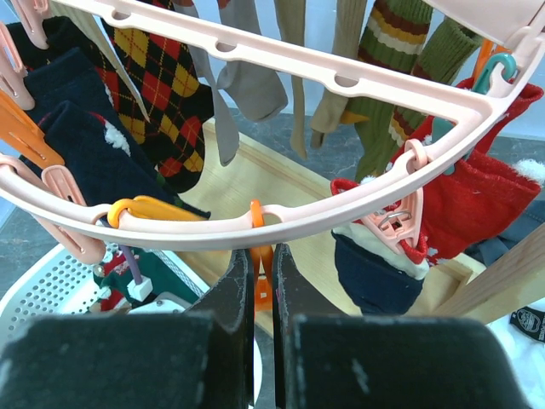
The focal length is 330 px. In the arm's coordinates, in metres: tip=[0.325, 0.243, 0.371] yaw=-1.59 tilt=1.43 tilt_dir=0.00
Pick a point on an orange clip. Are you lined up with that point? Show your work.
Orange clip: pixel (261, 255)
Where the gripper would land if lowered straight down: (266, 251)
Offset right in the image ≈ 0.001 m
Offset up in the image ≈ -0.011 m
Image right, in the arm's axes = (cos(yaw), sin(yaw)) = (cos(-1.59), sin(-1.59)) = (-0.019, -1.000)
Image up, in the arm's axes = (-sin(yaw), cos(yaw)) = (1.000, -0.019)
Move = offset right × image right + offset up × image up = 0.001 × (-0.019, -1.000) + (-0.011) × (1.000, -0.019) = (-0.011, -0.001) m
Goal = tip + move = (0.325, 0.243) + (-0.011, -0.001) = (0.314, 0.242) m
Distance to move = √((-0.011)² + (-0.001)²) = 0.011 m
Lined up (within 0.02 m)? 0.011 < 0.02, so yes
